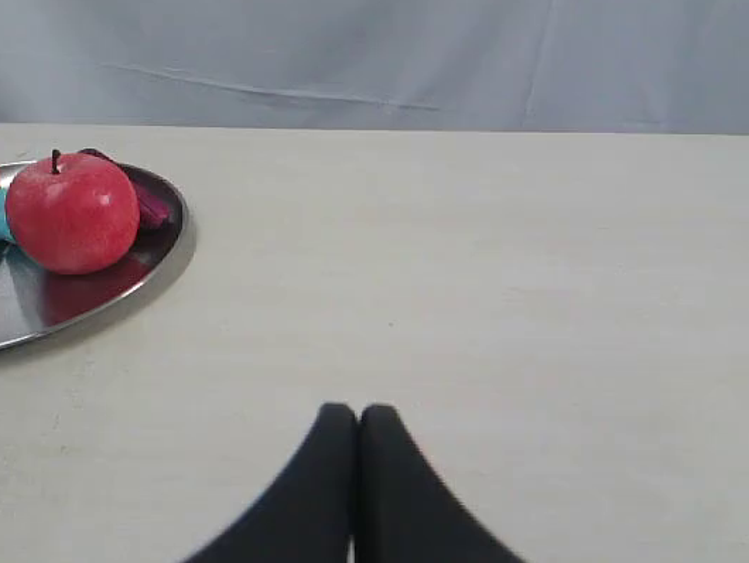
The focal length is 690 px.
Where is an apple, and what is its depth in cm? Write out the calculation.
Pixel: (71, 208)
Edges: (16, 241), (131, 183)
Size in pixels = √((131 - 16)² + (241 - 183)²) = 129 px
Real size ≈ 8.0 cm
Depth = focal length × real size / size in pixels = 690 × 8.0 / 129 = 42.8 cm
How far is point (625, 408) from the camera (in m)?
0.362
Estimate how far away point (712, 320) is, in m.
0.417
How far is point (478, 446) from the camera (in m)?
0.343
